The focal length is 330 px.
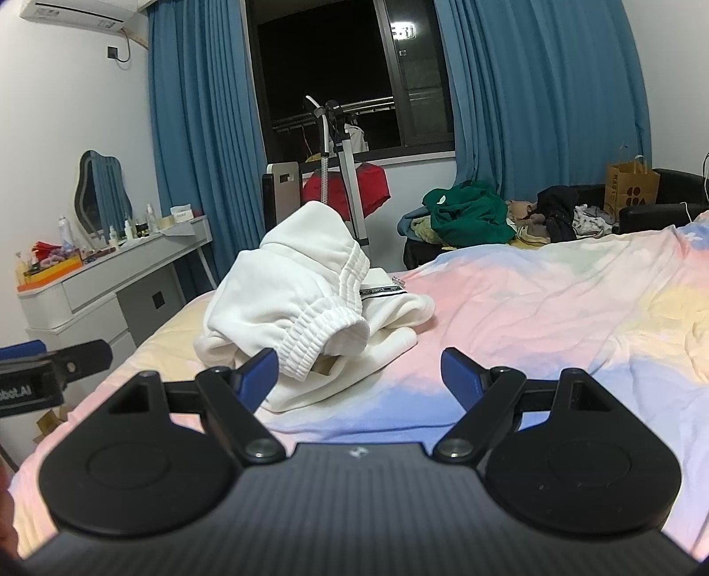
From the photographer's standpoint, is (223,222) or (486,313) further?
(223,222)

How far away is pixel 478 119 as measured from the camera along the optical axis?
1555 millimetres

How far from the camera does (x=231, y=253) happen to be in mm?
2099

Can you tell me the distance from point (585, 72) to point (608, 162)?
0.561 meters

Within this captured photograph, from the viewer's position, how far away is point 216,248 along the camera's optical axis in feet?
6.879

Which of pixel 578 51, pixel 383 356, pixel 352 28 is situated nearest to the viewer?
pixel 383 356

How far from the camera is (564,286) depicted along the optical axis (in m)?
0.542

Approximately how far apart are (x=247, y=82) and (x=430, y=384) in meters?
2.084

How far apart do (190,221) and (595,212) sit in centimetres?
234.1

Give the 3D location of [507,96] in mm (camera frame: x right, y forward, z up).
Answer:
(796, 1494, 1003)

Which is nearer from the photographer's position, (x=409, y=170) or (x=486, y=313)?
(x=486, y=313)

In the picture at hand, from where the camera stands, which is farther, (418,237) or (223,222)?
(223,222)

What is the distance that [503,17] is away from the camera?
1.294 meters

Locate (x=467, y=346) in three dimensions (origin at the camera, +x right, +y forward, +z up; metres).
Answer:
(0.148, 0.442, -0.094)

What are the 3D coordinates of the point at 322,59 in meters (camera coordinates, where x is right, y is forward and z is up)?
(-0.263, 1.839, 1.463)

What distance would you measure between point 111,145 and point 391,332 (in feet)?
7.000

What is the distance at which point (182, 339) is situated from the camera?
58.6 centimetres

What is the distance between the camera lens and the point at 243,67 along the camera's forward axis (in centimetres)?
167.9

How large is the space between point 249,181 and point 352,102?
2.741ft

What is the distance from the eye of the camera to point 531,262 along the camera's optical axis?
622mm

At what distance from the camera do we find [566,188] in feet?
4.339

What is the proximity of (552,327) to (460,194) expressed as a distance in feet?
3.948

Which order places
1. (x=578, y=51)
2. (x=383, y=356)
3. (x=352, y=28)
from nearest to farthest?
(x=383, y=356)
(x=578, y=51)
(x=352, y=28)
